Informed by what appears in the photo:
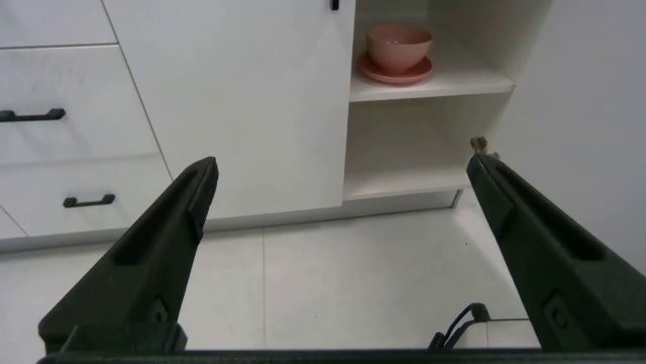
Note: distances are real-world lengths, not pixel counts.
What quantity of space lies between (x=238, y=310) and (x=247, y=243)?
0.183m

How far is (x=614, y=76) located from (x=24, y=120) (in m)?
0.992

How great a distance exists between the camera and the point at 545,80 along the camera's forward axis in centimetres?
63.7

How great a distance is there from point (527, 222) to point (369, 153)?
0.880m

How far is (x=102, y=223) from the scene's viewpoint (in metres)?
0.773

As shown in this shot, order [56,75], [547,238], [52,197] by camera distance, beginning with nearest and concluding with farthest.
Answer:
[547,238], [56,75], [52,197]

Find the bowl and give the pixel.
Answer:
(399, 43)

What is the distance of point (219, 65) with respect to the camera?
0.580 meters

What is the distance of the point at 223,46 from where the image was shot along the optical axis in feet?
1.839

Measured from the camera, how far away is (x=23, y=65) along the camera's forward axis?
53.8 centimetres

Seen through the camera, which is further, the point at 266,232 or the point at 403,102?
the point at 403,102

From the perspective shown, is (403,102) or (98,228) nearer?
(98,228)

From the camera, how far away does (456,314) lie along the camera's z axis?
741mm

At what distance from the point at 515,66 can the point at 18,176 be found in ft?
3.476

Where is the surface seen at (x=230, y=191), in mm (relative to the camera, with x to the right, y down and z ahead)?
(-210, 12, 759)

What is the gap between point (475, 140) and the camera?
33.38 inches

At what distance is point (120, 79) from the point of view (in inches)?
22.36

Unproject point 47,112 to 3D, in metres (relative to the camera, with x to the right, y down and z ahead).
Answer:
(-0.492, -0.132, 0.590)
